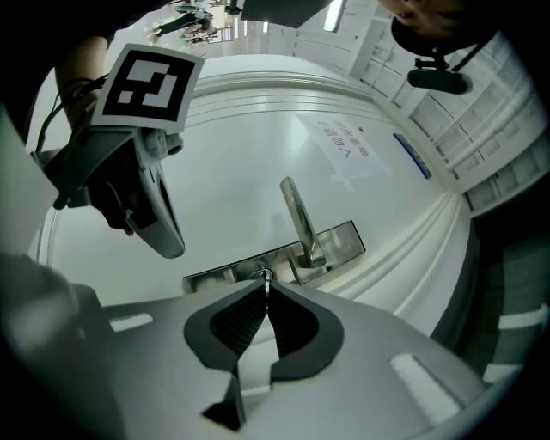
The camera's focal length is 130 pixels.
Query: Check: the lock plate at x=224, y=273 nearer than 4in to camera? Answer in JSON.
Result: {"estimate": false}
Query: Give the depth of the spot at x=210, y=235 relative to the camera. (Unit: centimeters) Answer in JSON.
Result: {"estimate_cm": 21}
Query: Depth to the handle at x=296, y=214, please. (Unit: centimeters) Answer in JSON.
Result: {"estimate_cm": 17}
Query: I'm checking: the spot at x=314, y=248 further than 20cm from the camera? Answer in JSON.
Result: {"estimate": false}
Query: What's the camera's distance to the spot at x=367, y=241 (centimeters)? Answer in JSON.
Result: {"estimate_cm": 23}
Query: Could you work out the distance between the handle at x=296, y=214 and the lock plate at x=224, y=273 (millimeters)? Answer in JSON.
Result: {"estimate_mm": 142}
